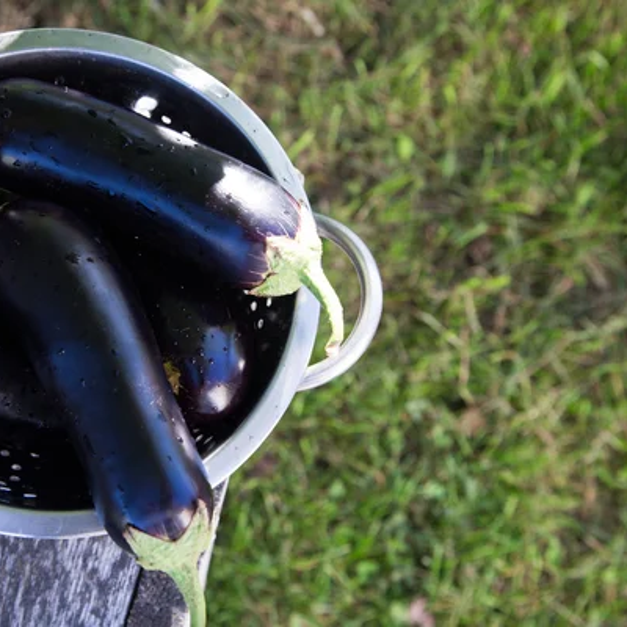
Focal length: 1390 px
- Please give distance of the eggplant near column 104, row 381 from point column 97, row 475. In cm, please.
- It comes to 4.3 cm.
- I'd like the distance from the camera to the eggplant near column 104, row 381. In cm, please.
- That's 64.1 cm.
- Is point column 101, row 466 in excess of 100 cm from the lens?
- no
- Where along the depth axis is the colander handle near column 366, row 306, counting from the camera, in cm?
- Its depth is about 69.1 cm.
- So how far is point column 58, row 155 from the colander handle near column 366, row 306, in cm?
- The distance is about 16.8 cm.
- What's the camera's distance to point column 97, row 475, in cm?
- That's 63.7 cm.
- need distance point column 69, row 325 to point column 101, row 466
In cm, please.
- That's roughly 6.8 cm.
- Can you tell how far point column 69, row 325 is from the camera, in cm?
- It's roughly 65.0 cm from the lens.
